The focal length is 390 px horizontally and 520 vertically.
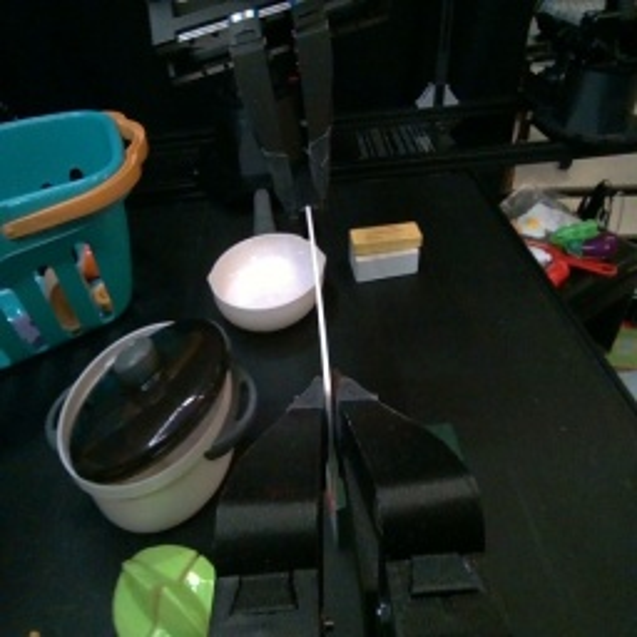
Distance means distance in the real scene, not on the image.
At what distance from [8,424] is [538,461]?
355mm

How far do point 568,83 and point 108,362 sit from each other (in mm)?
488

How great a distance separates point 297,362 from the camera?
291 millimetres

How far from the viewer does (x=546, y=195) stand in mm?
532

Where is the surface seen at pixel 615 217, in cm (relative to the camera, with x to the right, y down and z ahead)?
(38.1, -10.0, 49.6)

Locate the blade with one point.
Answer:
(322,324)

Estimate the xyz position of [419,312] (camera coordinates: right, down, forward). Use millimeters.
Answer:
(80, -5, 313)

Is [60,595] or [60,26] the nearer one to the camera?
[60,595]

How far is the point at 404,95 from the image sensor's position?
56.2 cm

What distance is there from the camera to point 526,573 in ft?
0.635

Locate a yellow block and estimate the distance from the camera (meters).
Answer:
(384, 245), 0.333 meters

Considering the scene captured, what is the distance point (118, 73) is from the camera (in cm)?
52.0

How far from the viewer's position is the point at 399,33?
0.525 metres

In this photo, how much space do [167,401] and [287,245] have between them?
0.547ft

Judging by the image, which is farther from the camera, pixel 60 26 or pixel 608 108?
pixel 60 26

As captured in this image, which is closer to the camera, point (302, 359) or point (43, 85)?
point (302, 359)

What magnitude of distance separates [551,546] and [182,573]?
188 mm

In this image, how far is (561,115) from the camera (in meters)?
0.424

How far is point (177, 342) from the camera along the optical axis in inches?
9.29
